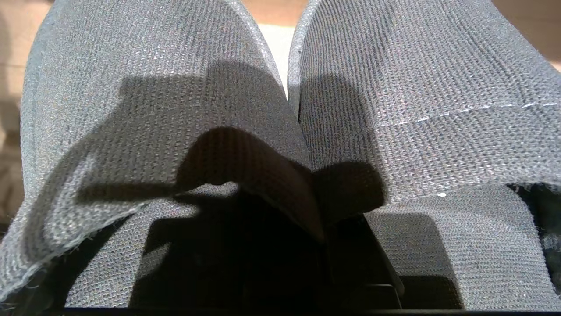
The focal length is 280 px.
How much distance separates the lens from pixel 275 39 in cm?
51.1
